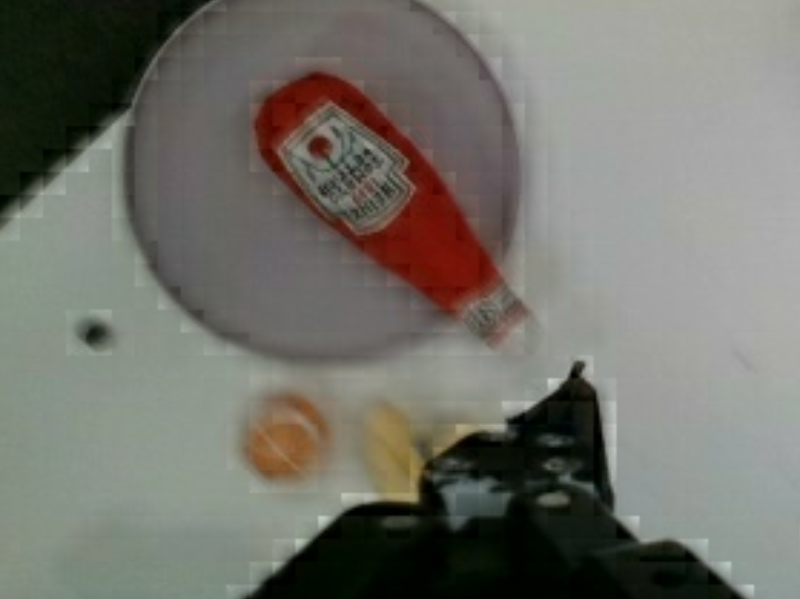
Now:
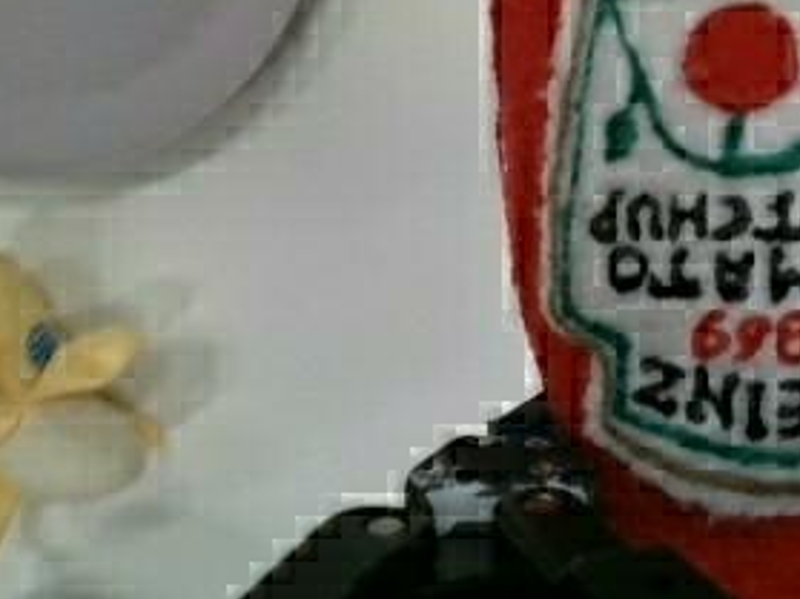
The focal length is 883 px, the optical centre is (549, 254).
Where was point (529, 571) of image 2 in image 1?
on the gripper
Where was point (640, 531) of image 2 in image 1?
moved
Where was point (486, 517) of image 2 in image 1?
on the gripper
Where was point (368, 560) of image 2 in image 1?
on the gripper
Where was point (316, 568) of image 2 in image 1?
on the gripper
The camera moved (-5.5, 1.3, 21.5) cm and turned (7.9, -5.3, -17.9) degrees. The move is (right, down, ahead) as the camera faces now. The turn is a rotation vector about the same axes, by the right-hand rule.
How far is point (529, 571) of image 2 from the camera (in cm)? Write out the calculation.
In image 1: it moves with the camera, so can't triangulate
Depth ≈ 9.8 cm
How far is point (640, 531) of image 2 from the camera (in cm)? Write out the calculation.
In image 1: it moved, so can't triangulate
Depth ≈ 12.3 cm
